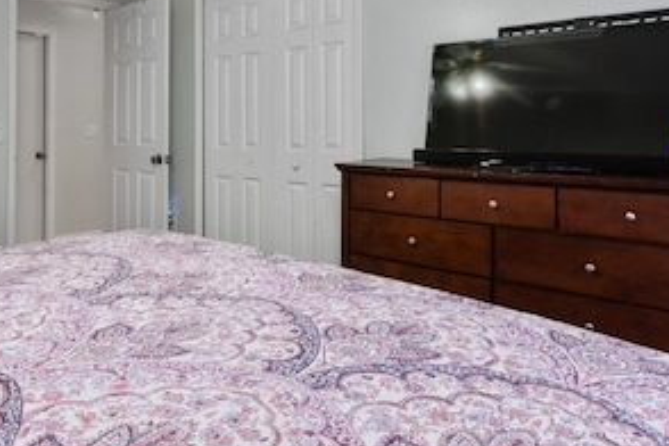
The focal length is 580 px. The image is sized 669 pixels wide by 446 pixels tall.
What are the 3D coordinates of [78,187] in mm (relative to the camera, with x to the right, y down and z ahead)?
(-2557, -340, 5448)

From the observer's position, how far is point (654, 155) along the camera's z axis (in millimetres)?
2398

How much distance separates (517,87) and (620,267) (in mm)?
850

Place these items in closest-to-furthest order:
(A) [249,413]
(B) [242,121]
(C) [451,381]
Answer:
(A) [249,413] < (C) [451,381] < (B) [242,121]

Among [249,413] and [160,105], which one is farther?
[160,105]

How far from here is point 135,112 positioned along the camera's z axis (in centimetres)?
425

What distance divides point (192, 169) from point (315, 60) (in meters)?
1.29

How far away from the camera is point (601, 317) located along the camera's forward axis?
2.37m

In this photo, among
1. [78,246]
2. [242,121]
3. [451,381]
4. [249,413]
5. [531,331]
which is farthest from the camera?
[242,121]

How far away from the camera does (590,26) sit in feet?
8.59

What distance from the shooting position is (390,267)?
9.36 feet

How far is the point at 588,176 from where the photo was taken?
2324 millimetres

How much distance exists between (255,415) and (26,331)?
606 millimetres

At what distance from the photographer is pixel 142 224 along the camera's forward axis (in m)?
4.33

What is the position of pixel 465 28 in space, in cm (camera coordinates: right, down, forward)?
(63, -99, 297)

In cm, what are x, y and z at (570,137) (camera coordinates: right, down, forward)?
(92, -37, 257)

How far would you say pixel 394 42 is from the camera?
319cm

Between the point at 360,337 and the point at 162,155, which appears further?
the point at 162,155

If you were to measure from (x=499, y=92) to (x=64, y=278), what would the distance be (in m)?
2.03

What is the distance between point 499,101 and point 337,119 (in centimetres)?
101

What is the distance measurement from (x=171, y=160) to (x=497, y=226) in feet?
8.40

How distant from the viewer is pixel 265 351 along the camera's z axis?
3.89 feet

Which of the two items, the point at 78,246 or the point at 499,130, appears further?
the point at 499,130
